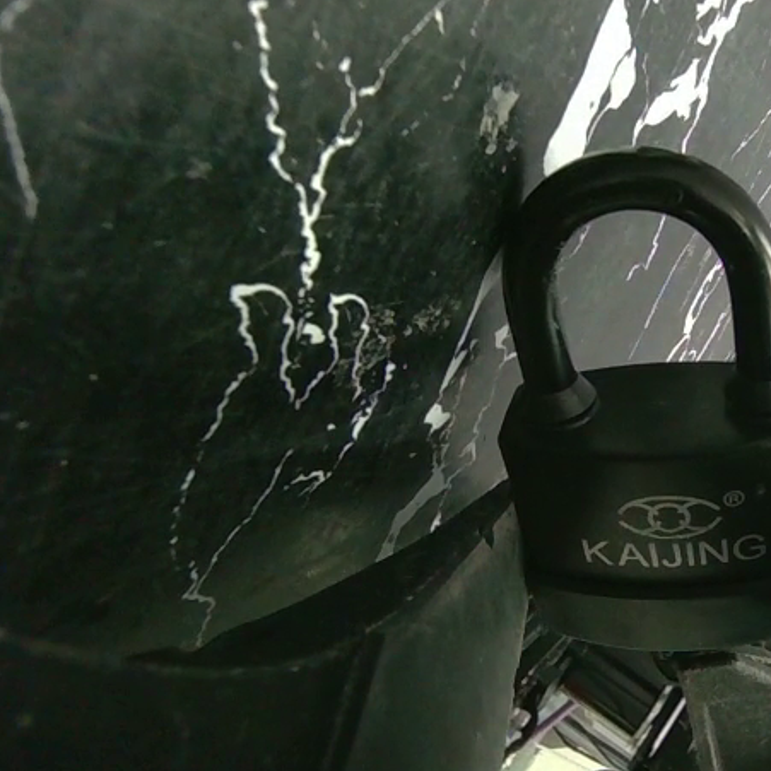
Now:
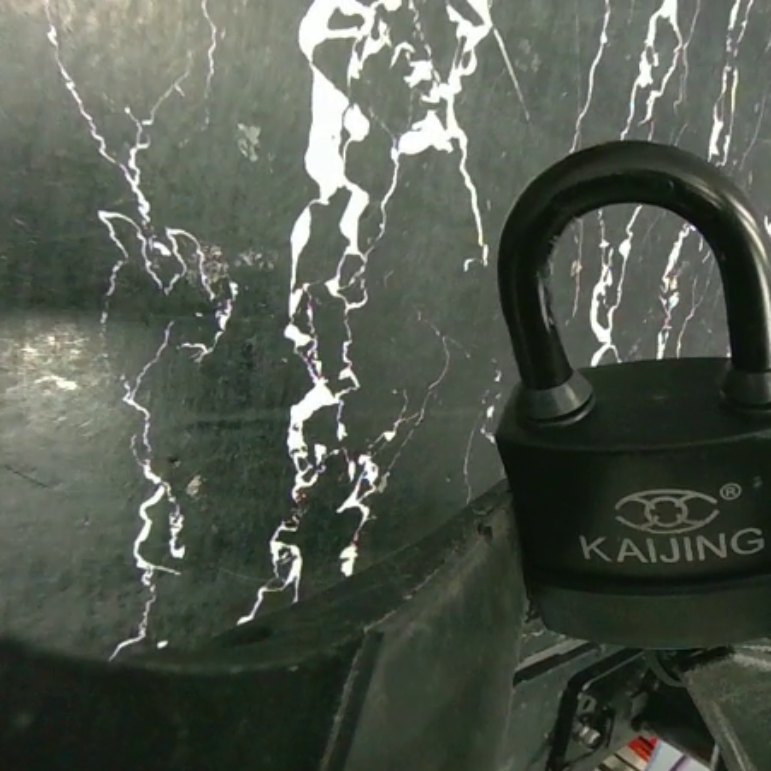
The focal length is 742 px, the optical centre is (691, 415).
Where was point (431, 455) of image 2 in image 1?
hidden
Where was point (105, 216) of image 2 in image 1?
[242, 293]
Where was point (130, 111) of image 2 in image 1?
[347, 70]
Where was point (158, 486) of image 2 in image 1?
hidden
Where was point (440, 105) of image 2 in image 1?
[706, 50]
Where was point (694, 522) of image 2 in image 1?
moved
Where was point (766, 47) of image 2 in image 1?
out of view
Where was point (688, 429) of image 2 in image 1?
moved
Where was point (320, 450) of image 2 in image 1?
hidden
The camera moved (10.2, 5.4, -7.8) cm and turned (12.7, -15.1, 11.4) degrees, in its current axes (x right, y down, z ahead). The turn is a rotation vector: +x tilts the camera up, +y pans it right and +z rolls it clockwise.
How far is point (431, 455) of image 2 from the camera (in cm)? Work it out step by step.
Match in image 1: hidden, so can't triangulate
Depth by eye ~ 25.6 cm
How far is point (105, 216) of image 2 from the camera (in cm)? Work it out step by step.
Match in image 1: (242, 293)
Lens distortion: too large to triangulate
Depth by eye ~ 15.5 cm
